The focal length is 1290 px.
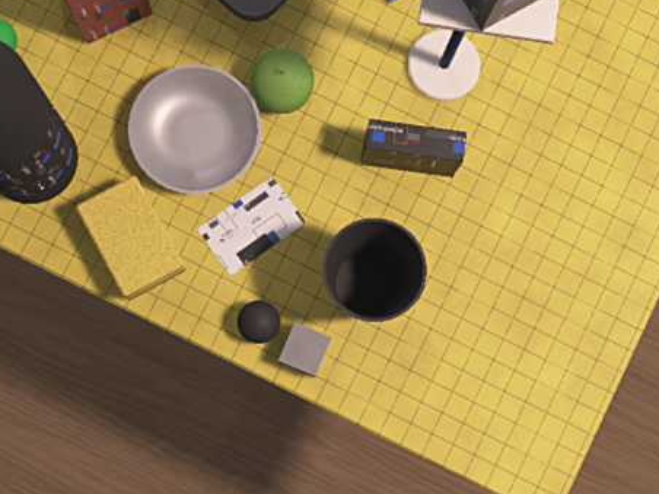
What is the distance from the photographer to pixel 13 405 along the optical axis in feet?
5.809

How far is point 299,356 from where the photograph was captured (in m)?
1.158

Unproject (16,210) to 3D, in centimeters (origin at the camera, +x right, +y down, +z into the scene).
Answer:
(-28.9, -3.4, 119.7)

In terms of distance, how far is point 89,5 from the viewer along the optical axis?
1.133 meters

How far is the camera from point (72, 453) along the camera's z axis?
1.765m

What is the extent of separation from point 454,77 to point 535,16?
0.290m

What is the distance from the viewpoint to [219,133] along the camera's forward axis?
1.212 metres

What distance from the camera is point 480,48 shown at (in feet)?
4.065

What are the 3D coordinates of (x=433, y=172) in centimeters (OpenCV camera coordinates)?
(9.7, -6.9, 120.8)

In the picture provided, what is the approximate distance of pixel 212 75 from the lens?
1202 mm

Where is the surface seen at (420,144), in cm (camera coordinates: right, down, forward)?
(8.1, -9.1, 114.9)

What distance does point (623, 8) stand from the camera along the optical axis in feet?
4.106

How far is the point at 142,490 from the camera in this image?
1.762 m
